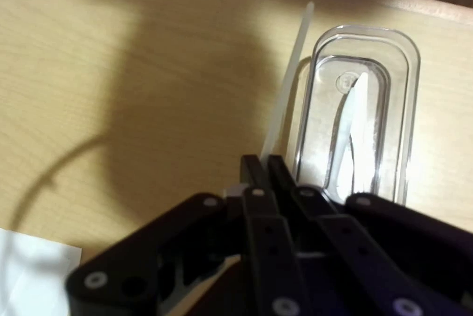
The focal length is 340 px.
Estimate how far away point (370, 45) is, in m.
0.33
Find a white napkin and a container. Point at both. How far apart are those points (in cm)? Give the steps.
White napkin: at (29, 263), depth ≈ 34.3 cm
Container: at (356, 50), depth ≈ 33.0 cm
Difference across the image ≈ 38.2 cm
Depth difference = 34.3 - 33.0 = 1.3 cm
Total distance = √(difference across the image² + depth difference²) = √(38.2² + 1.3²) = 38.2 cm
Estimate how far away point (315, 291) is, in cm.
8.4
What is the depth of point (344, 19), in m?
0.34
